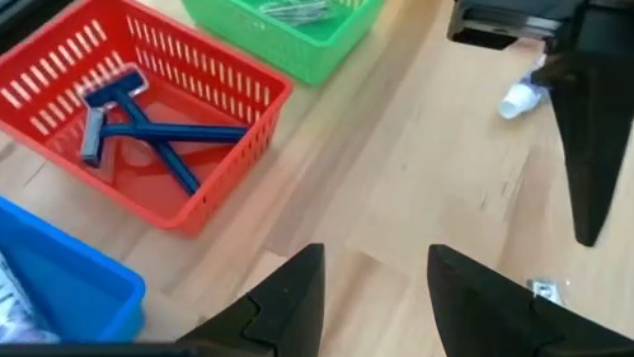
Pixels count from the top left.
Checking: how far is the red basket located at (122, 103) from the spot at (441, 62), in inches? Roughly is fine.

Best guess: 10 inches.

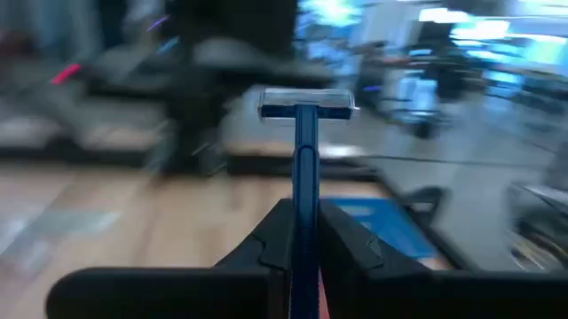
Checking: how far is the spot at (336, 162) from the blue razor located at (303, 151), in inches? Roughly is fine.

Best guess: 20 inches.

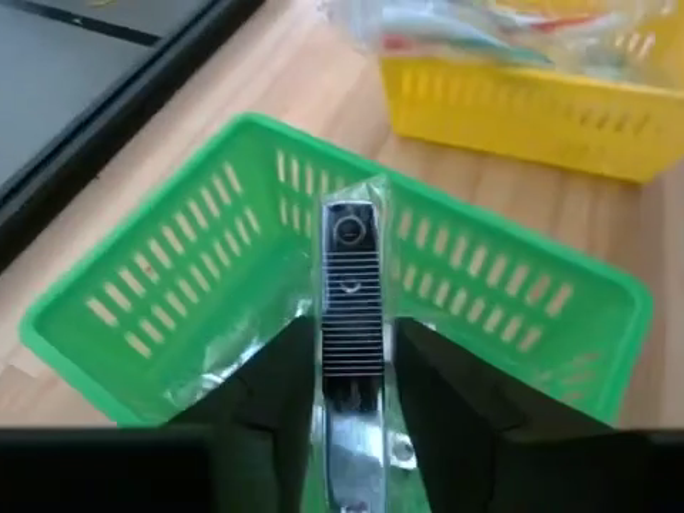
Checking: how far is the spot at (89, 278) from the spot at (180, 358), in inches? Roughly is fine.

Best guess: 2 inches.

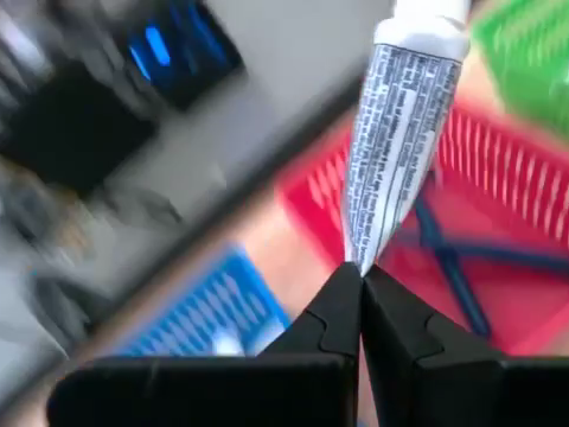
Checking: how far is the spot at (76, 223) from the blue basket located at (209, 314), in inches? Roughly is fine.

Best guess: 92 inches.

